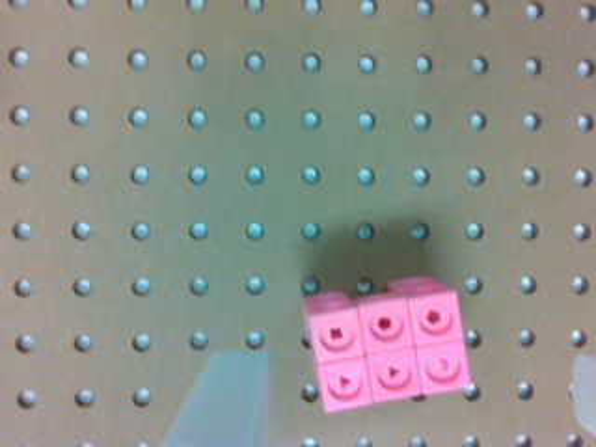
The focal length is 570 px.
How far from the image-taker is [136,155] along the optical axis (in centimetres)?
25.2

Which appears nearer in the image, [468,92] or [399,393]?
[399,393]

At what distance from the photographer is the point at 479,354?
0.267 m

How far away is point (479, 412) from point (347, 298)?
89 mm

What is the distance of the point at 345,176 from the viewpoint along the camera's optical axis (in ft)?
0.846

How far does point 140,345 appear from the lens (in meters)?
0.257

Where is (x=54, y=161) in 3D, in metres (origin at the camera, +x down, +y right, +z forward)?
(-0.027, -0.106, 0.251)

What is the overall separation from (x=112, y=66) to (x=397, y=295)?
0.513 feet

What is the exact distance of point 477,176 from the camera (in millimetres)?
263

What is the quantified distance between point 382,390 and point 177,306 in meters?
0.097

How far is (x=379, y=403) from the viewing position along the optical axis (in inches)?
10.44

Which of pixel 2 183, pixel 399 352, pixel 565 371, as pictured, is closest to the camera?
pixel 399 352

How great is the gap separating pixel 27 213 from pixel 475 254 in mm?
201

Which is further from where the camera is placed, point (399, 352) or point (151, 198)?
point (151, 198)

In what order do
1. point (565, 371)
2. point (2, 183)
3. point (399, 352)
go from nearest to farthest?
point (399, 352)
point (2, 183)
point (565, 371)

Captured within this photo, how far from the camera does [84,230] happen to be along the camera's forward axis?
0.254m

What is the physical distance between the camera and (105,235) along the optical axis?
0.831ft

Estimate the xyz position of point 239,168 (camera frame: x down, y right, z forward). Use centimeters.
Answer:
(-2.4, -2.7, 25.5)

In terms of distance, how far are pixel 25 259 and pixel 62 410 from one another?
0.069 metres

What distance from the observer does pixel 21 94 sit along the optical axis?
9.79 inches

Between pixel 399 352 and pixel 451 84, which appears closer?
pixel 399 352

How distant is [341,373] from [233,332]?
5.9cm

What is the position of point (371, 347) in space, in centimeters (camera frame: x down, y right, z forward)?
(4.9, 2.8, 22.2)
